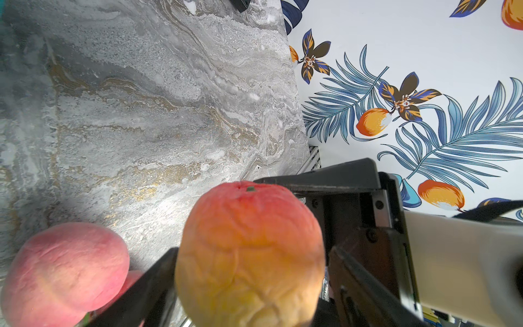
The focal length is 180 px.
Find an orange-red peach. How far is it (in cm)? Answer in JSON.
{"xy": [249, 254], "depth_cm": 6.5}
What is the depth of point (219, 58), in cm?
32.0
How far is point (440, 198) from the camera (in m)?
0.50
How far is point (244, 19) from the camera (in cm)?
36.7
